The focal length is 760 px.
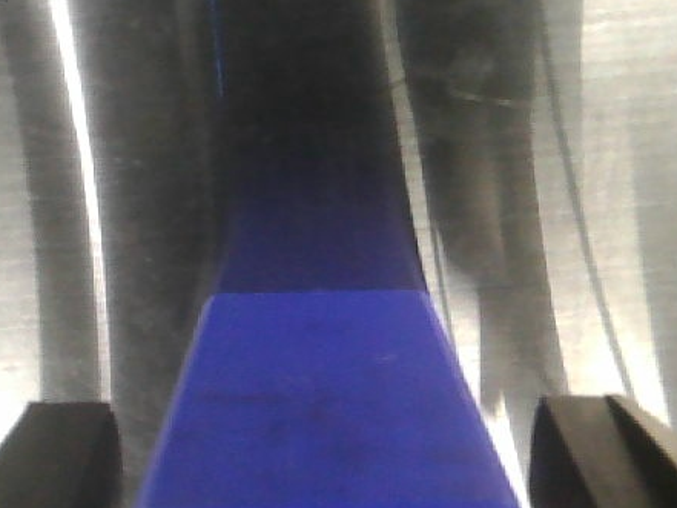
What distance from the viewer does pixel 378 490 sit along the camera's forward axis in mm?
91

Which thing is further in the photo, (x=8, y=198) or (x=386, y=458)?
(x=8, y=198)

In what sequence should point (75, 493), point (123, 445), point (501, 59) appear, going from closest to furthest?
point (75, 493) < point (501, 59) < point (123, 445)

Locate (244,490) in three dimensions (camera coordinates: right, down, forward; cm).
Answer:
(-1.1, 2.8, 9.2)

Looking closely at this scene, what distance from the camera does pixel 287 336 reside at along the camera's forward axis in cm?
13.2

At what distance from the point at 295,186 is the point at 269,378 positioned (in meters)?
0.044

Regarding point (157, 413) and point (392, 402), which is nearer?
point (392, 402)

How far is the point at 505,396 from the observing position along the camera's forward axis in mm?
163

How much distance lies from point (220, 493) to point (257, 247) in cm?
6.7

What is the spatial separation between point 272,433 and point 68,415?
0.027 m

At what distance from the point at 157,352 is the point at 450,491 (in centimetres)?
8.3

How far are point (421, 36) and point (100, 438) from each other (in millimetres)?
89

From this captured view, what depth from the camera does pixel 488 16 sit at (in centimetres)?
14.0

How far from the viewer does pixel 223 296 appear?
151 millimetres

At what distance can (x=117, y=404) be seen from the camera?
0.522ft

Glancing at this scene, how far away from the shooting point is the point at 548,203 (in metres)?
0.151

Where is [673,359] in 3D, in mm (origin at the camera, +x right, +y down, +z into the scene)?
(70, 22, 161)

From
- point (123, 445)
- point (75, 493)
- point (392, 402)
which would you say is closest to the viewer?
point (75, 493)

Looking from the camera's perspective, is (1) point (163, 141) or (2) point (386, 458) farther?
(1) point (163, 141)

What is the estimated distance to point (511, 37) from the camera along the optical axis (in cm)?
14.1

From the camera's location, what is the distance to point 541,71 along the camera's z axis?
0.143 meters

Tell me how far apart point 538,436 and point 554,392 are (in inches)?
2.17

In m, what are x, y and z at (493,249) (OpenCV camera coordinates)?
(0.031, -0.001, 0.153)
